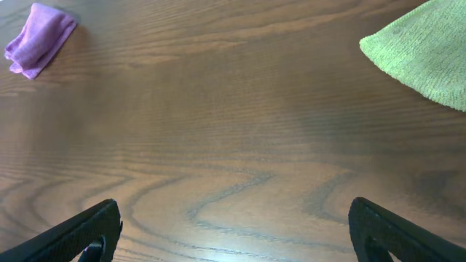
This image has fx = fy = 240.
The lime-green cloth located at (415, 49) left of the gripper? no
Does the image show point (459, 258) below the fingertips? Yes.
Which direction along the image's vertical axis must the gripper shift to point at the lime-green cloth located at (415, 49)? Up, in the camera frame.
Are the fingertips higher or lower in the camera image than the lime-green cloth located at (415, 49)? The fingertips are lower in the camera image.
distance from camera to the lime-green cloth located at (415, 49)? It's roughly 22 cm from the lens.
